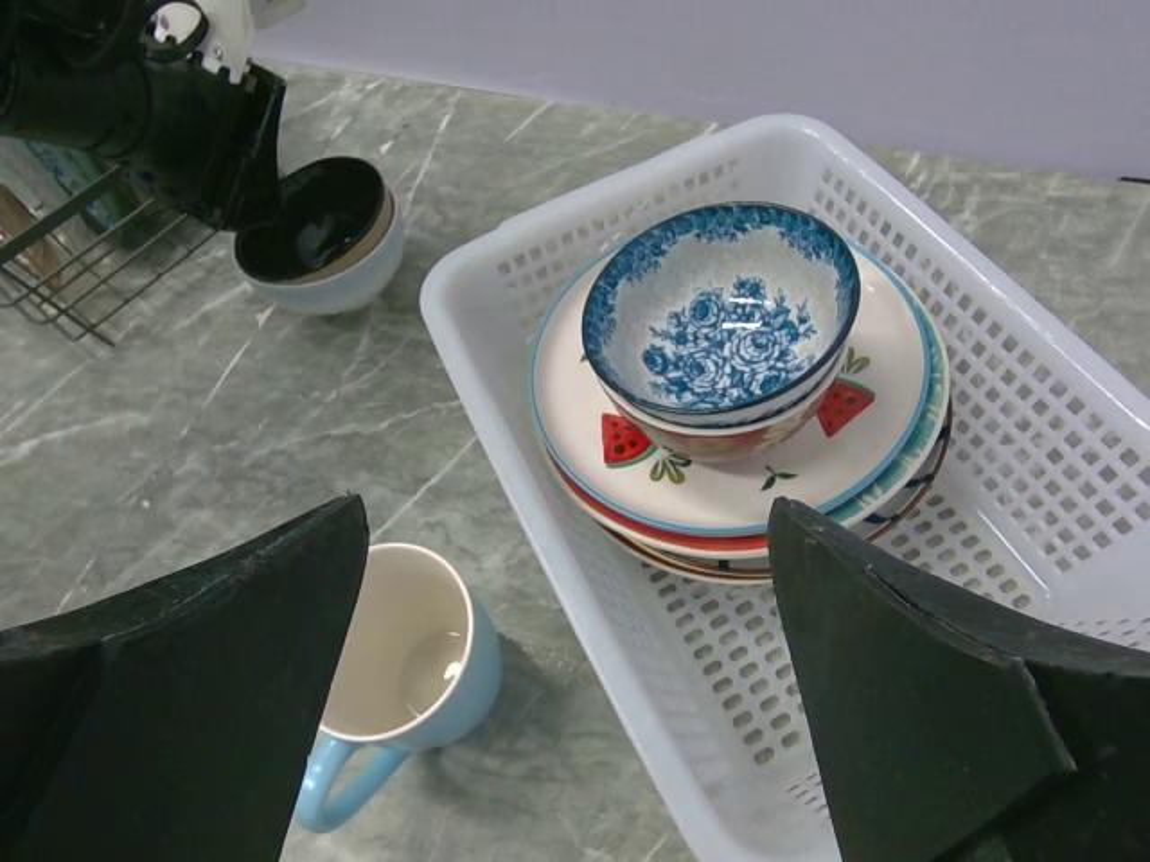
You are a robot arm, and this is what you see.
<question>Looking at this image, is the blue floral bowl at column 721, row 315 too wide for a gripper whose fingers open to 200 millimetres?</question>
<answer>no</answer>
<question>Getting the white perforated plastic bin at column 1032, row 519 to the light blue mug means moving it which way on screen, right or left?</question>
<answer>left</answer>
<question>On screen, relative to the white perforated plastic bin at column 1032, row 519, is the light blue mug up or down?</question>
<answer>down</answer>
